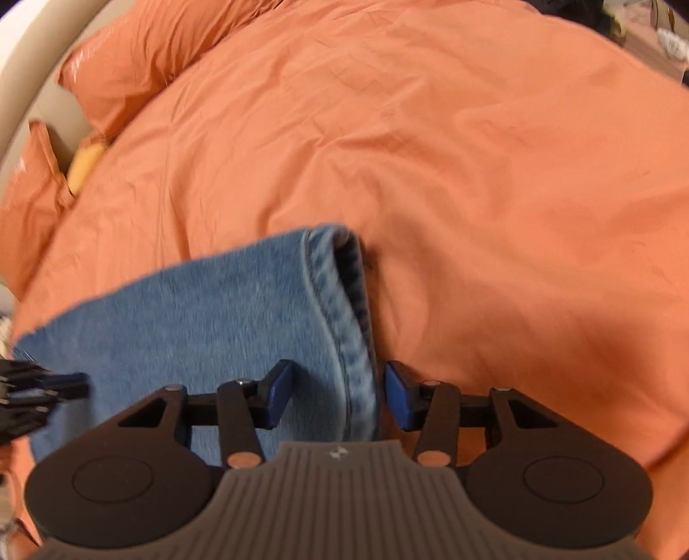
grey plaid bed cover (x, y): not in the image
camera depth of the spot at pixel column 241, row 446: 6.2 cm
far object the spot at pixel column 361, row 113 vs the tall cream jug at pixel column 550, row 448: not visible
